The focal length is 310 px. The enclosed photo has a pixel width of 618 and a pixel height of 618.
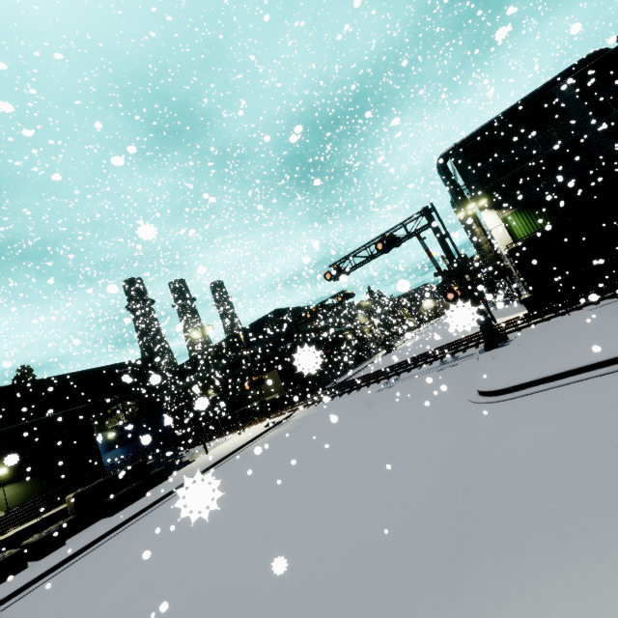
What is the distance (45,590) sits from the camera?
33.7ft

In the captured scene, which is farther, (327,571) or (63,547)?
(63,547)

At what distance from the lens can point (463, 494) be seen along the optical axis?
18.9 ft

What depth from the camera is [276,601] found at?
5.12 meters

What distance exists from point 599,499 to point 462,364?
13.9 meters

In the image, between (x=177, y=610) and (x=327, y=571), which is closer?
(x=327, y=571)

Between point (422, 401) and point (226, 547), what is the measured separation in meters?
9.22

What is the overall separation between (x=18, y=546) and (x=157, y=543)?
1014 centimetres

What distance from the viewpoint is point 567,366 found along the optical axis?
9164 millimetres

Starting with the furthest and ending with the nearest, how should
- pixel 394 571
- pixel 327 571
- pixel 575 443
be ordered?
pixel 575 443 > pixel 327 571 > pixel 394 571

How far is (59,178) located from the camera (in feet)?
11.1

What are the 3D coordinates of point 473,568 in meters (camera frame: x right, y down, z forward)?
(2.20, 3.47, 4.13)

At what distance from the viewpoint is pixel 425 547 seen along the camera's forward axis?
4.88m

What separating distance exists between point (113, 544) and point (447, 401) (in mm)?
14204

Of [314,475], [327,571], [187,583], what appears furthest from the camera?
[314,475]

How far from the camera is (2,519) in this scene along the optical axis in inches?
570

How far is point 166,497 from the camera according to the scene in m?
15.7

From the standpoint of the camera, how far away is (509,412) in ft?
27.8

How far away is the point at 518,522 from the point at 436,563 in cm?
135

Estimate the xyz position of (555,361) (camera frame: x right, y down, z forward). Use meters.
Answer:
(8.12, 1.73, 10.16)

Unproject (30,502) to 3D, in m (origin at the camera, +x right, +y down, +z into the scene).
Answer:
(-14.86, 10.33, 16.48)

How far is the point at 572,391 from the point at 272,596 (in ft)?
27.9
